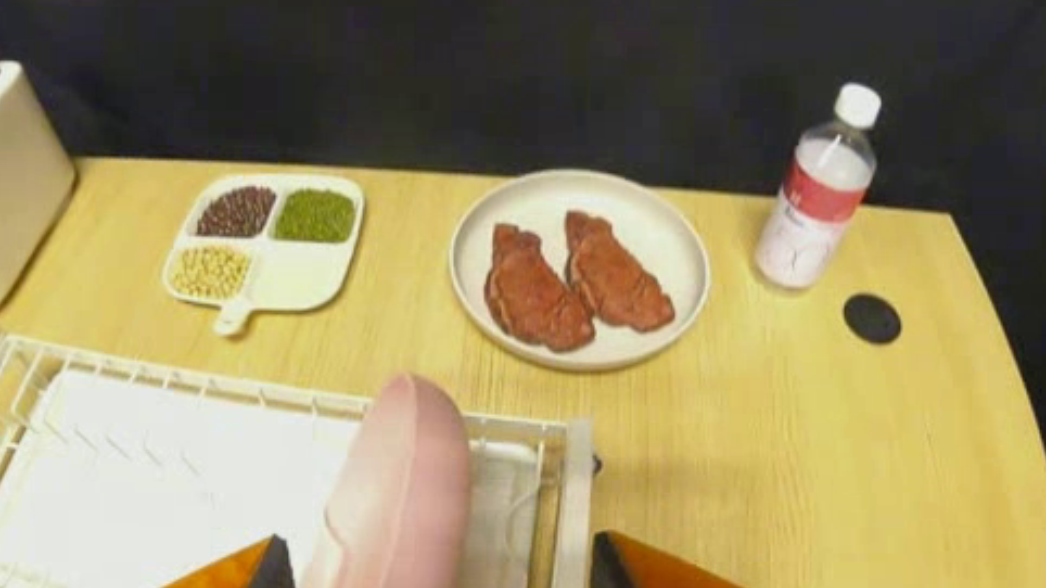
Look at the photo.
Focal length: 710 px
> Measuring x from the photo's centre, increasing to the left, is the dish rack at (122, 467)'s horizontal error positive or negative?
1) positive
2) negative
1)
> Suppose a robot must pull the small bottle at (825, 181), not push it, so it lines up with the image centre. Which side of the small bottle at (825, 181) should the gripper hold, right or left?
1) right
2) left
2)
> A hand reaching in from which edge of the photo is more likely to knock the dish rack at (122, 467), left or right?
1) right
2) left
2)
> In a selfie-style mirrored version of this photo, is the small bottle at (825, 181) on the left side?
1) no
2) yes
2)
